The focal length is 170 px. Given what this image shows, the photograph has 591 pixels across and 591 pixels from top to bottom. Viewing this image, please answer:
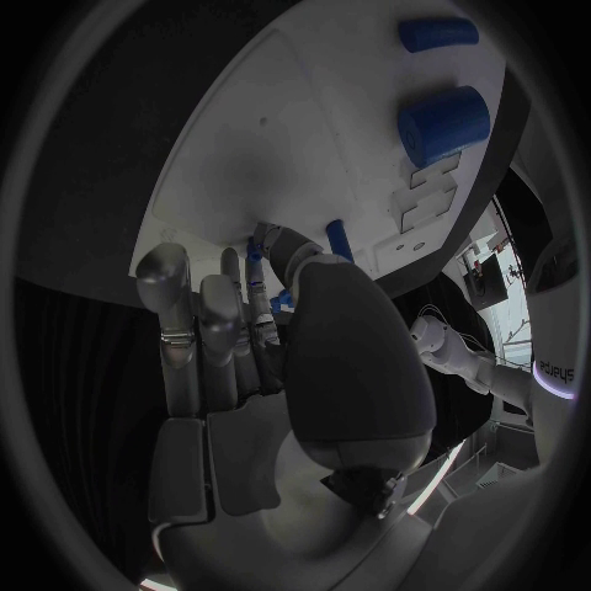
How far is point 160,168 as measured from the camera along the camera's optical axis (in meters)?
0.072

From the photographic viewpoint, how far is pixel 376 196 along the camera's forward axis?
0.130 metres

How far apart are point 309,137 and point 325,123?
10 mm

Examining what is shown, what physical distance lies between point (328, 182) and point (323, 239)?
0.057 m

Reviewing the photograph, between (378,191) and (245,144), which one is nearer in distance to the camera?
(245,144)

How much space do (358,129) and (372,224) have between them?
4.11 inches

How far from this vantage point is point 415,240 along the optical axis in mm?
206

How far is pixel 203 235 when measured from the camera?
0.352ft

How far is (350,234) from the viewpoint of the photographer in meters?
0.153

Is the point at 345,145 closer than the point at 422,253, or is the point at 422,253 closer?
the point at 345,145

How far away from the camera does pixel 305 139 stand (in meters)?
0.071

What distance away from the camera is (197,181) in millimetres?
73

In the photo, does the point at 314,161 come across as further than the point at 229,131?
Yes

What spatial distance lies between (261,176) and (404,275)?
1.426 ft

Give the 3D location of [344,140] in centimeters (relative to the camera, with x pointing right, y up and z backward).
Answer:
(3.3, 7.7, -8.4)

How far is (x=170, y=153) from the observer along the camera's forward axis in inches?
2.63

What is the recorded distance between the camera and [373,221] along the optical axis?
16.2 centimetres

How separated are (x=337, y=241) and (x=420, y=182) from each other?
87 mm

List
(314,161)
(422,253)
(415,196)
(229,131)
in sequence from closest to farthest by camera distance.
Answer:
(229,131)
(314,161)
(415,196)
(422,253)

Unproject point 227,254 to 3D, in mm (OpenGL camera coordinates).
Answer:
(-47, 24, -115)

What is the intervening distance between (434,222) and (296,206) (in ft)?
0.668

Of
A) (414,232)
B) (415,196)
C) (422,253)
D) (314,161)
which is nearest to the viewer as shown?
(314,161)

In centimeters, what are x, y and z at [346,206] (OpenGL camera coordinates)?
(4.4, 5.6, -12.0)
